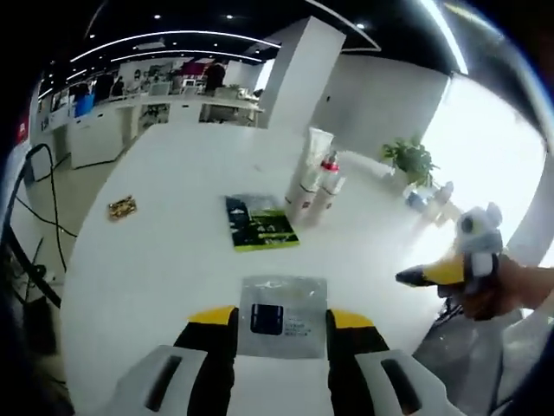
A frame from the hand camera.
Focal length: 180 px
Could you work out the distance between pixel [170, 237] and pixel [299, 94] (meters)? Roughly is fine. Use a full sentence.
The direct distance between pixel [170, 237] and pixel [299, 94] works out to 2.7 m.
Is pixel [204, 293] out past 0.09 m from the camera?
yes
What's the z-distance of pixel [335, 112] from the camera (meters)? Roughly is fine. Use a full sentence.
Along the camera's viewing axis, pixel [335, 112] is 2.7 m out.
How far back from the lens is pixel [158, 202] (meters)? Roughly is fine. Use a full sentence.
From the lens, pixel [158, 202] is about 0.3 m away.
